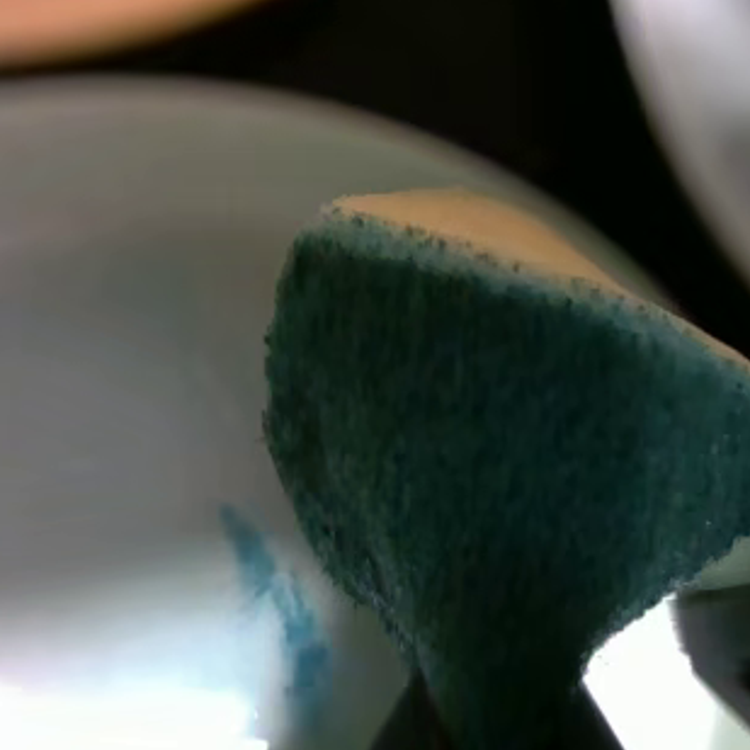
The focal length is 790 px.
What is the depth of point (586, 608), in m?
0.08
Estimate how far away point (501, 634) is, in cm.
7.7
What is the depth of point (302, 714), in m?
0.12
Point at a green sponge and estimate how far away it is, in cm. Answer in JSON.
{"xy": [532, 447], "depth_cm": 7.5}
